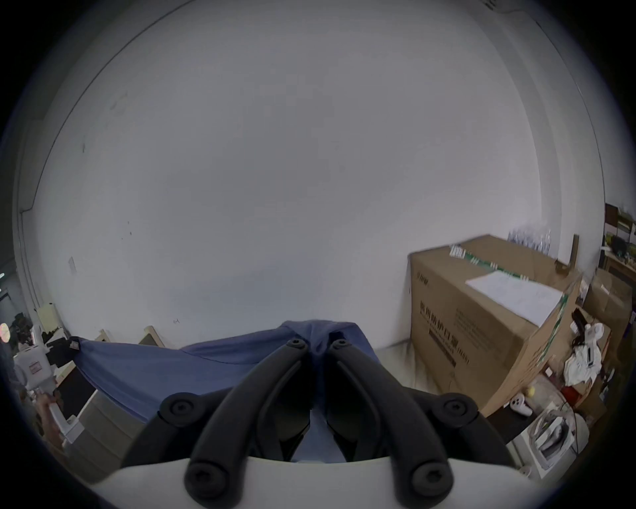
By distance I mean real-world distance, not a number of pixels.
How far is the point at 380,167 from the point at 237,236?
638mm

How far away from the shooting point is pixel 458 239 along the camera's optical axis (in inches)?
30.58

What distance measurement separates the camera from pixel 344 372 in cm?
7.0

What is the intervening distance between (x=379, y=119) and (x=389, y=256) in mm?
586

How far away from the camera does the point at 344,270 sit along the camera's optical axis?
2.587ft

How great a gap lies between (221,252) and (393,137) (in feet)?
2.832

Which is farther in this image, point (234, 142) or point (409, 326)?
point (409, 326)

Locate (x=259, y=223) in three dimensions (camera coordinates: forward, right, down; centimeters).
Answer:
(71.6, -22.9, -12.4)

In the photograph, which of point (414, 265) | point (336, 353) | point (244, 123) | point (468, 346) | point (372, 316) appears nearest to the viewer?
point (336, 353)

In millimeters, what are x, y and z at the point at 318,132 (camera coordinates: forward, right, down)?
(624, 1, -468)

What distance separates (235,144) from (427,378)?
4.212 feet

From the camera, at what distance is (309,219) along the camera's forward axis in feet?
2.371

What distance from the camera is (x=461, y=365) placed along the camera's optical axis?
42.6cm

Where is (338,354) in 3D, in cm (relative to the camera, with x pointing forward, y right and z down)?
(7.9, 1.0, 4.6)

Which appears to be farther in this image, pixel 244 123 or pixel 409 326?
pixel 409 326

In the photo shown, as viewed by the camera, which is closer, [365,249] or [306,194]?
[306,194]

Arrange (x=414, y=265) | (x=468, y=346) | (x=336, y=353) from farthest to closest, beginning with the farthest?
1. (x=414, y=265)
2. (x=468, y=346)
3. (x=336, y=353)

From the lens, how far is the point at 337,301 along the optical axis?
2.717 feet

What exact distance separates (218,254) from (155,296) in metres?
0.527

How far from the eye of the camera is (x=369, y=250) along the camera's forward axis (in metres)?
0.771

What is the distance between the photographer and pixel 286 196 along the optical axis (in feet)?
2.269

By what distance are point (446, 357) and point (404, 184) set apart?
701mm

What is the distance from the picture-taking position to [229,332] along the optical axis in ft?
2.788
